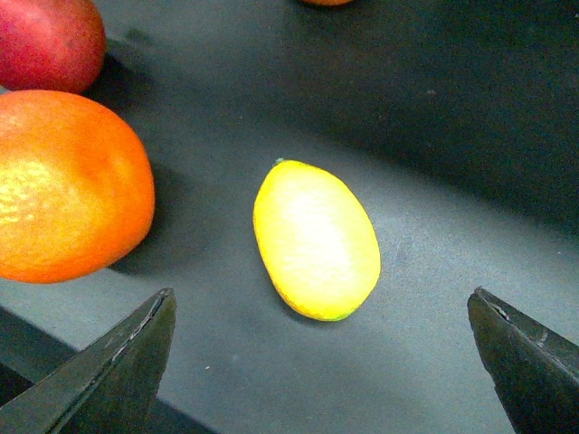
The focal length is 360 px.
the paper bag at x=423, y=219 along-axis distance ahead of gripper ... Not in the image.
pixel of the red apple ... x=45, y=41
